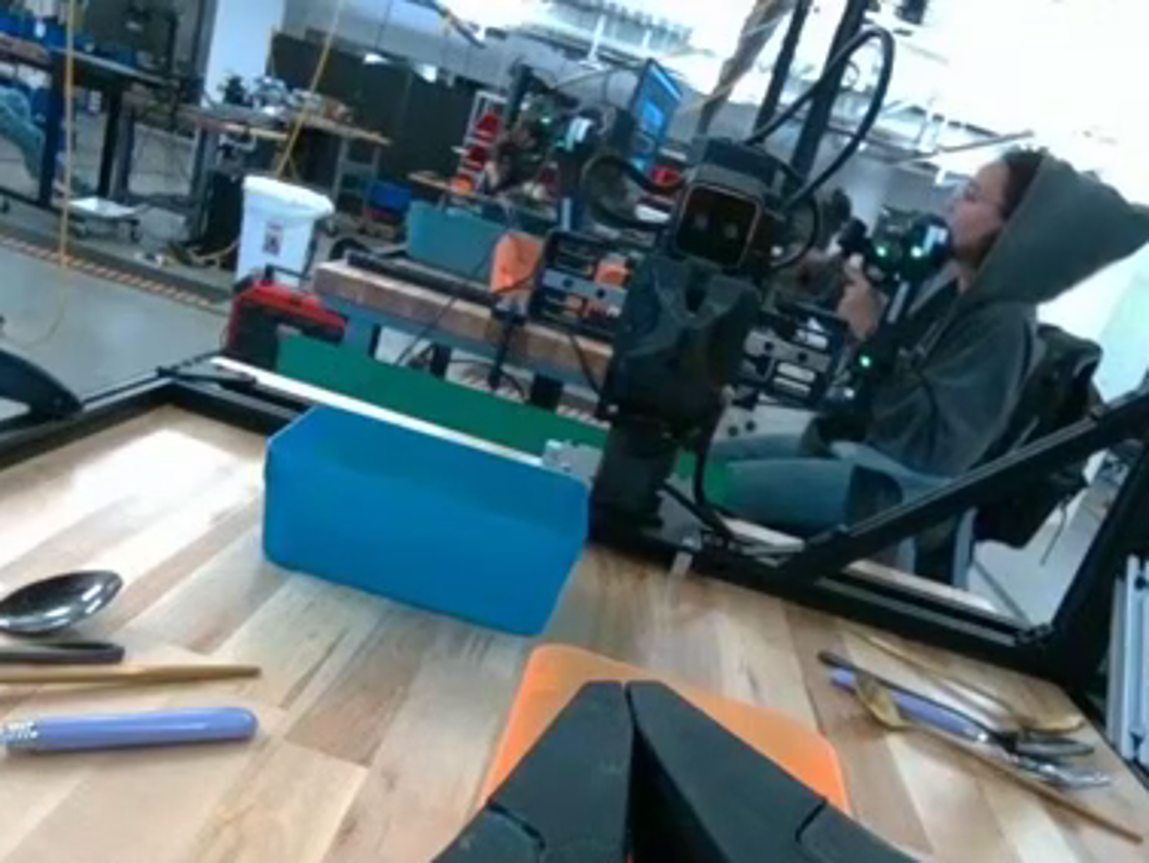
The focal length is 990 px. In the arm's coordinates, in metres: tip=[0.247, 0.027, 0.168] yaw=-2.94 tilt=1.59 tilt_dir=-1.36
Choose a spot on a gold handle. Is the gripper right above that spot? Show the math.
Gold handle: at (144, 672)
Going straight down, the gripper lands: below the image
Offset right in the image ≈ -0.140 m
Offset up in the image ≈ 0.285 m
Image right, in the arm's axes = (cos(yaw), sin(yaw)) = (cos(-2.94), sin(-2.94)) = (-0.980, -0.200)
Image up, in the arm's axes = (-sin(yaw), cos(yaw)) = (0.200, -0.980)
Move = offset right * image right + offset up * image up = -0.140 * (-0.980, -0.200) + 0.285 * (0.200, -0.980) = (0.194, -0.251) m
Goal = tip + move = (0.247, 0.027) + (0.194, -0.251) = (0.441, -0.224) m
Distance to move = sqrt(0.194^2 + (-0.251)^2) = 0.317 m
Lined up (within 0.02 m)? 0.317 >= 0.02, so no
